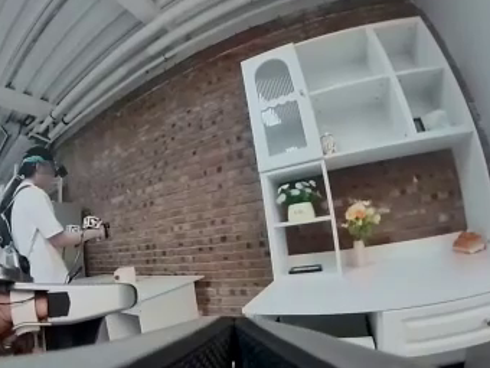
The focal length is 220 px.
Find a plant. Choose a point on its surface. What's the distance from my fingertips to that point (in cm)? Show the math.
Where the fingertips would meet: pixel (221, 310), depth ~ 10.7 cm
Plant: pixel (301, 192), depth ~ 96.2 cm
Forward = object depth - fingertip depth = 96.2 - 10.7 = 85.5 cm
Right of the fingertips ~ 31.1 cm
Down from the fingertips ~ -12.4 cm
Total distance = sqrt(forward**2 + right**2 + down**2) = sqrt(85.5**2 + 31.1**2 + (-12.4)**2) = 91.8 cm
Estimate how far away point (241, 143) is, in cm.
140.8
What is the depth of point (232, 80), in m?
1.476
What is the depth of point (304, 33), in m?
1.277
